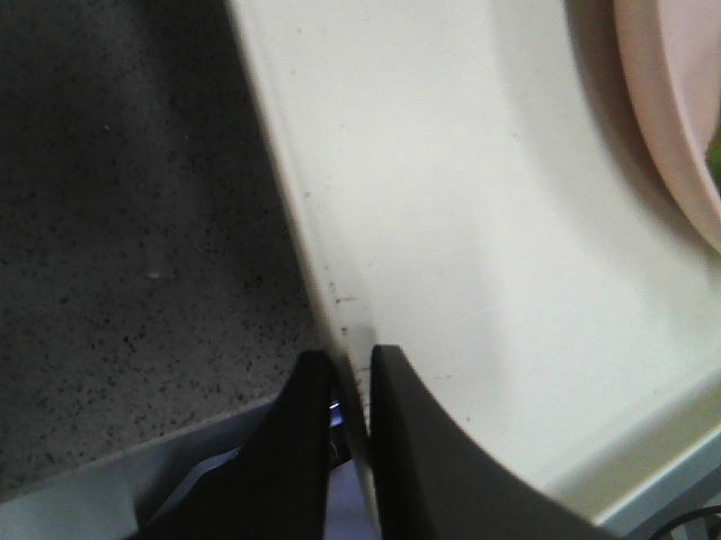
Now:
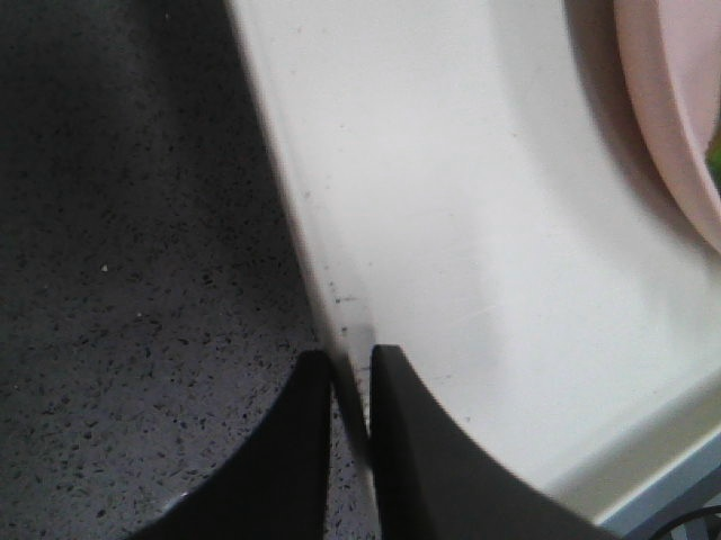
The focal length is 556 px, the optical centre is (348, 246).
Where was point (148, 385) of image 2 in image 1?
[112, 187]
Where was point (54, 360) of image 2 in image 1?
[22, 155]
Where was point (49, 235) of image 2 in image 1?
[19, 44]
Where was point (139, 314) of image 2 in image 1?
[104, 124]
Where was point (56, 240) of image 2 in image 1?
[27, 49]
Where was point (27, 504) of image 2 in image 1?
out of view
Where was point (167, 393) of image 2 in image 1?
[130, 197]
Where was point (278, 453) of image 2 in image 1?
on the gripper
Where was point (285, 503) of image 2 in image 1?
on the gripper
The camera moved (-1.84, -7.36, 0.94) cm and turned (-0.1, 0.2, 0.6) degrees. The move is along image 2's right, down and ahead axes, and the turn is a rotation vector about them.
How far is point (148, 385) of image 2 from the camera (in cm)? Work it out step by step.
Same point in image 1: (112, 187)
Lens distortion: small
Corrected for the turn = (112, 187) rotated by (0.1, -0.2, -0.6) degrees = (109, 188)
Disparity in y = 188 - 385 = -197 px
Pixels from centre = 188 - 246 = -58 px
Depth = (focal length × move down - pixels from centre × move ahead) / disparity = (556 × (-7.36) - (-58) × 0.94) / (-197) = (-4092.16 - (-54.52)) / (-197) = -4037.64 / (-197) = 20.5 cm
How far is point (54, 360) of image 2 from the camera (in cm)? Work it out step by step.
Same point in image 1: (22, 155)
Lens distortion: small
Corrected for the turn = (22, 155) rotated by (0.1, -0.2, -0.6) degrees = (18, 157)
Disparity in y = 157 - 360 = -203 px
Pixels from centre = 157 - 246 = -89 px
Depth = (focal length × move down - pixels from centre × move ahead) / disparity = (556 × (-7.36) - (-89) × 0.94) / (-203) = (-4092.16 - (-83.66)) / (-203) = -4008.5 / (-203) = 19.7 cm
